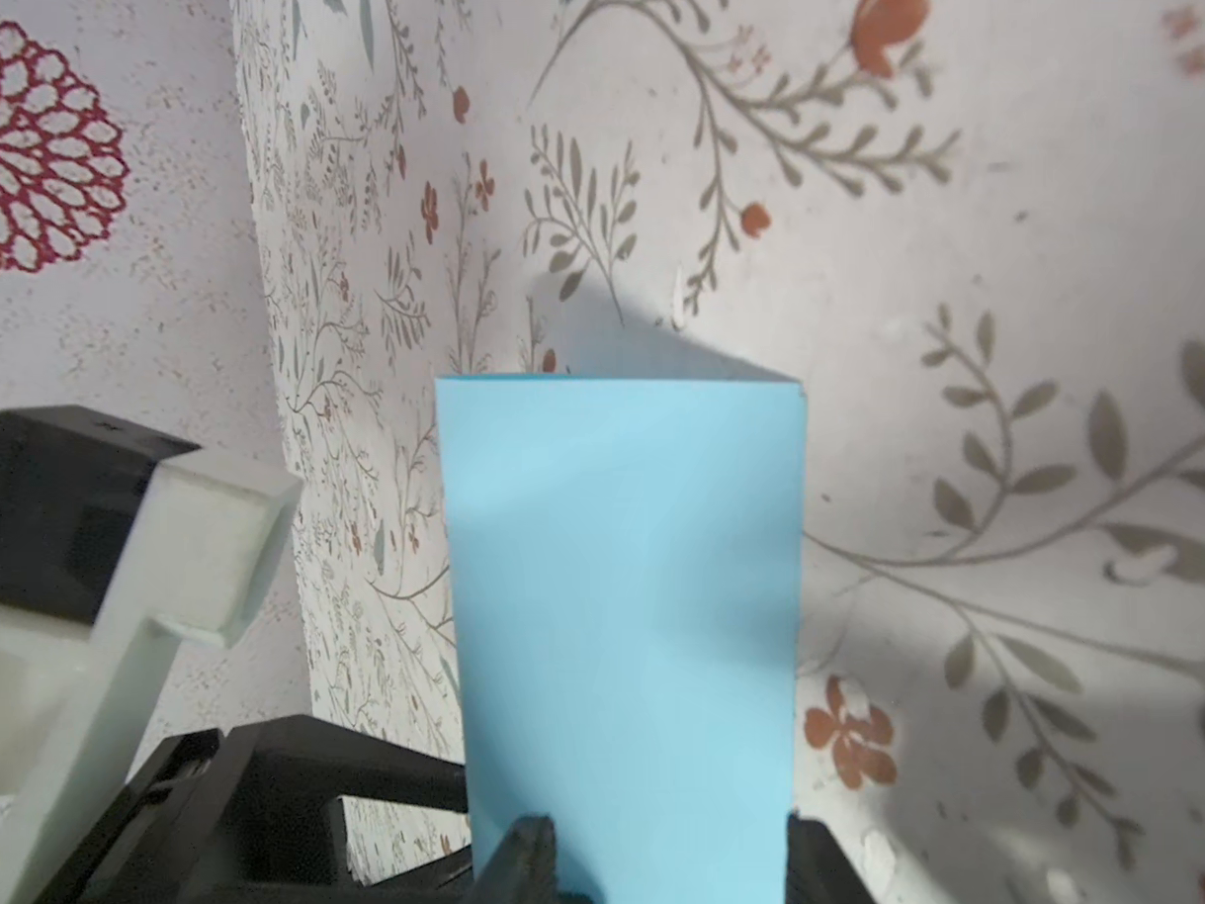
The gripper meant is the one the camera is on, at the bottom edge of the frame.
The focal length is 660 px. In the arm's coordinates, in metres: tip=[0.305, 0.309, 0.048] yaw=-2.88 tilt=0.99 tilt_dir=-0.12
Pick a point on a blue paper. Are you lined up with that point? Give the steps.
Blue paper: at (619, 488)
Going straight down, the gripper lands at: (809, 782)
Offset right in the picture: about -0.036 m
Offset up in the picture: about 0.044 m
Picture right, in the arm's axes = (cos(yaw), sin(yaw)) = (cos(-2.88), sin(-2.88)) = (-0.966, -0.259)
Picture up, in the arm's axes = (-sin(yaw), cos(yaw)) = (0.259, -0.966)
Move = offset right * picture right + offset up * picture up = -0.036 * (-0.966, -0.259) + 0.044 * (0.259, -0.966) = (0.046, -0.033) m
Target = tip + move = (0.305, 0.309) + (0.046, -0.033) = (0.351, 0.276) m
Distance to move = sqrt(0.046^2 + (-0.033)^2) = 0.057 m
Lined up (within 0.02 m)? 0.057 >= 0.02, so no
